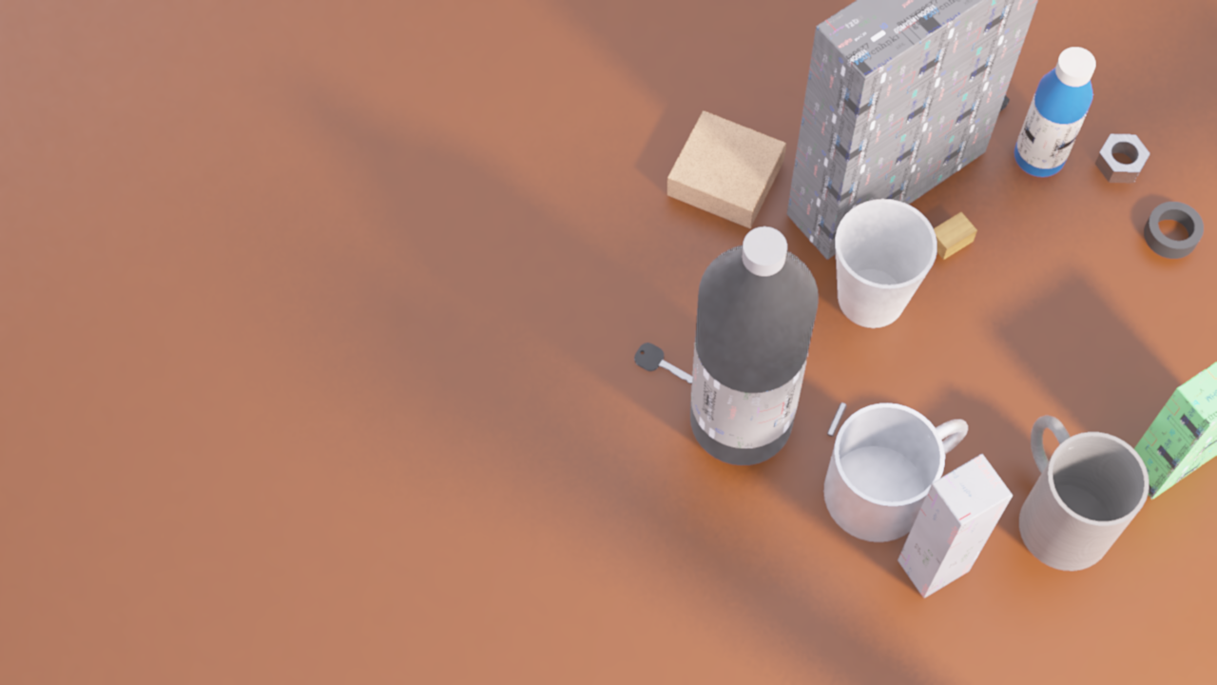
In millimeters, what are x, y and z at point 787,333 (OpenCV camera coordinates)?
(129, -7, 1244)

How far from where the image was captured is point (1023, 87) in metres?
1.612

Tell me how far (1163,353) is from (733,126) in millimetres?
425

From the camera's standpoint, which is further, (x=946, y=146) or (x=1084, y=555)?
(x=946, y=146)

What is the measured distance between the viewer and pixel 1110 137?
1.564 meters

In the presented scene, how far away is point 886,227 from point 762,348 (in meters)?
0.281

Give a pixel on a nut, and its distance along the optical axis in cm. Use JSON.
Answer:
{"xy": [1125, 147], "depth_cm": 157.1}

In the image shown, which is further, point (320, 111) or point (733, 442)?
point (320, 111)

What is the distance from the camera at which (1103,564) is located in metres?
1.418

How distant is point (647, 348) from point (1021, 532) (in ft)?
1.151

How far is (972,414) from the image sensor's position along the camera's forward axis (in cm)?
147.5

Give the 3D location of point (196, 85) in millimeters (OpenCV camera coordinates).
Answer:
(-388, -242, 1629)

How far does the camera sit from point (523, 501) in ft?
4.755

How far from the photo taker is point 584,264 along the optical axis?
1542 mm

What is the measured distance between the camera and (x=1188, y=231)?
5.060ft

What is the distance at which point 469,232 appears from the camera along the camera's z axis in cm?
155.8

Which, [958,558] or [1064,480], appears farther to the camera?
[1064,480]

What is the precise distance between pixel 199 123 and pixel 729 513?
2.027ft
